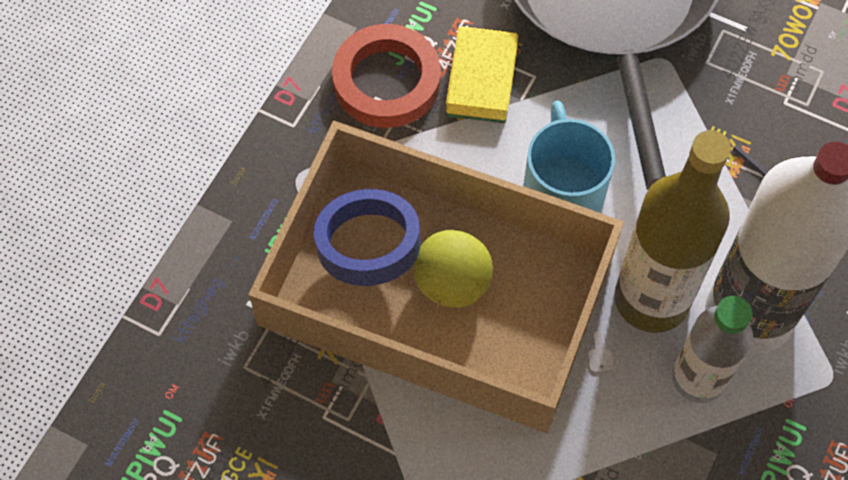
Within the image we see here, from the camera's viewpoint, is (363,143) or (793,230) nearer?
(793,230)

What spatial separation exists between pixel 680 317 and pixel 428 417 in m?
0.26

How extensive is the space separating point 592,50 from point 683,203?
333 millimetres

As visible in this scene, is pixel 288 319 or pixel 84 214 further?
pixel 84 214

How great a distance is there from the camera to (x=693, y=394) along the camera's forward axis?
1285mm

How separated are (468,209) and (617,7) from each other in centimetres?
29.7

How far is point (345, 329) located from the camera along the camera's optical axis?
1251 millimetres

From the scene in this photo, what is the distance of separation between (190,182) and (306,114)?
2.381 feet

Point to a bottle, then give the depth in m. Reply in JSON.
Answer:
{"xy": [675, 239], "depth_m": 1.157}

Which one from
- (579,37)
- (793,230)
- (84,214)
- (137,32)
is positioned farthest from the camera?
(137,32)

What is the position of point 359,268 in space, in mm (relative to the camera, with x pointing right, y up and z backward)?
(-60, -26, -1264)

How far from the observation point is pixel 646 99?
4.539ft

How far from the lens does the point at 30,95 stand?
86.12 inches

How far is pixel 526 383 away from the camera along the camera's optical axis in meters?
1.30

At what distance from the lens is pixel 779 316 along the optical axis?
1.24 m

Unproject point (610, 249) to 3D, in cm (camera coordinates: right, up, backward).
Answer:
(17.5, -0.9, -128.7)

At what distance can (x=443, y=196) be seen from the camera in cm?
138.3

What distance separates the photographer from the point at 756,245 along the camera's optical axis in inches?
45.54
